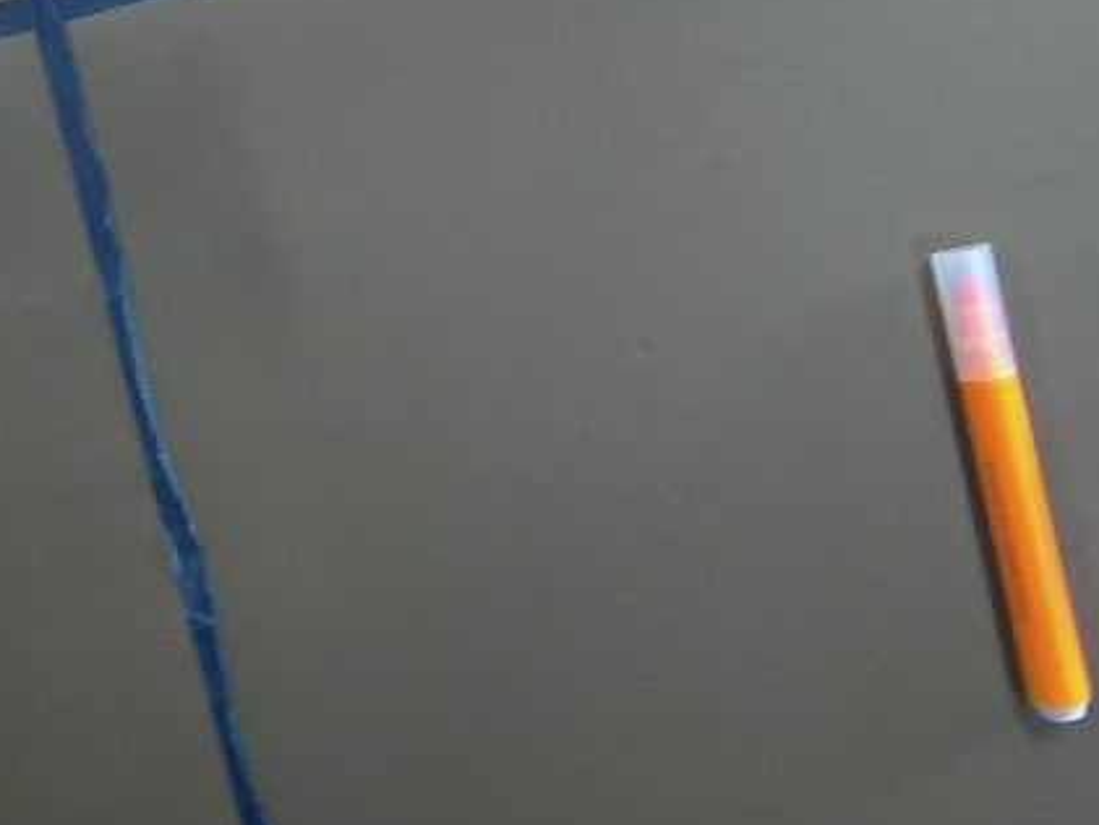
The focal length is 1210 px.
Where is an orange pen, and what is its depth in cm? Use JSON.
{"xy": [1014, 507], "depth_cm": 33.1}
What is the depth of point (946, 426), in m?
0.340
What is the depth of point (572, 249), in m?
0.343
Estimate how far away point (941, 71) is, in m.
0.338
